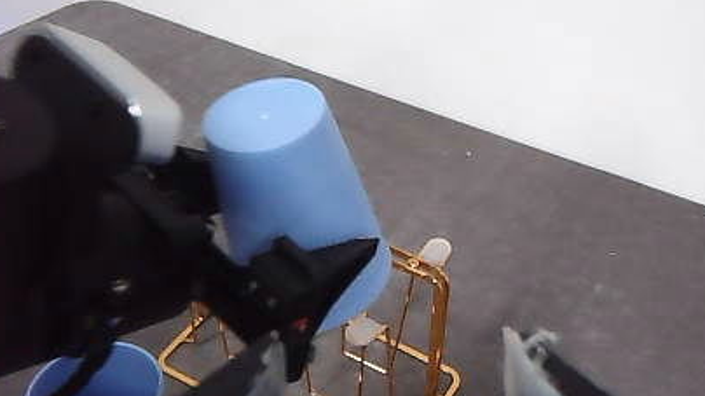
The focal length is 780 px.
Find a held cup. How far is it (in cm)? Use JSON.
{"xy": [283, 196], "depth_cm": 32.1}
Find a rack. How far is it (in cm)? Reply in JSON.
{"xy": [440, 342], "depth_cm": 55.1}
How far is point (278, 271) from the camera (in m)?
0.321
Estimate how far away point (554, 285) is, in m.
0.758
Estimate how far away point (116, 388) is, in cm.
54.6
